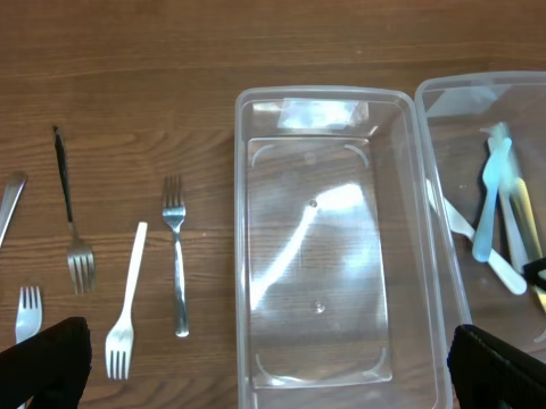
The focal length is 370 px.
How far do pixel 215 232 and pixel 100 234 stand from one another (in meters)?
0.13

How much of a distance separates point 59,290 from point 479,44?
0.63 metres

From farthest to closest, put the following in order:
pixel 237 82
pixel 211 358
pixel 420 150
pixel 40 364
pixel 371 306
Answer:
pixel 237 82, pixel 371 306, pixel 211 358, pixel 420 150, pixel 40 364

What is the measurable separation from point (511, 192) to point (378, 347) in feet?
0.84

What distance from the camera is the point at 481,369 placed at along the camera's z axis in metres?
0.08

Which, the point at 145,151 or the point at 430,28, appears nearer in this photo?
the point at 145,151

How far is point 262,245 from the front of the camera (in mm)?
432

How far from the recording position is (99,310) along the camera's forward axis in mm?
399

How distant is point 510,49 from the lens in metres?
0.53

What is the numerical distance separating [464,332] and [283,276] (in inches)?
13.44

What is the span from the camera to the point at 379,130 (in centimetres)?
45.2

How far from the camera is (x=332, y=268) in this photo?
0.43 meters

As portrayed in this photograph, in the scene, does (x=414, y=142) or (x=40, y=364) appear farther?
(x=414, y=142)

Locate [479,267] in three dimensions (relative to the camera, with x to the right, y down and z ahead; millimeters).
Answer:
(251, 77, 447)

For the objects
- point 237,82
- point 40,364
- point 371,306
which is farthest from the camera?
point 237,82

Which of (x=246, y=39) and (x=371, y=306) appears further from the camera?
(x=246, y=39)

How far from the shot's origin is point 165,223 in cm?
42.8

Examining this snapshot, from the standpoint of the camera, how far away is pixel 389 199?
45.8 centimetres

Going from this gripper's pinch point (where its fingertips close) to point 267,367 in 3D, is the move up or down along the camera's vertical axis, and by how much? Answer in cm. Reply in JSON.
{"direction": "down", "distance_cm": 14.4}

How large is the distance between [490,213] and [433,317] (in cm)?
14.8

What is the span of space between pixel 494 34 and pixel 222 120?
0.42 metres

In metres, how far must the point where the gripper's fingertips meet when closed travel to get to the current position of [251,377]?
0.34

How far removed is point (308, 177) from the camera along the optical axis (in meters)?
0.46

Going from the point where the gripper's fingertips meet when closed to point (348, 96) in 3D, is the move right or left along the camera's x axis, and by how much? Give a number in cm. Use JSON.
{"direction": "right", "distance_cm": 7.9}

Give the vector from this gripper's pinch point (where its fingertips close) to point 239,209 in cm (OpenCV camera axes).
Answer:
(-3.0, -2.9, 24.8)

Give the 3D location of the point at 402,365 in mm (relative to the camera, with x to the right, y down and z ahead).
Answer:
(145, 181, 414)

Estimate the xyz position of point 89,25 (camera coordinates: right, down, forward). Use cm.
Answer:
(-24.1, -23.5, 48.1)
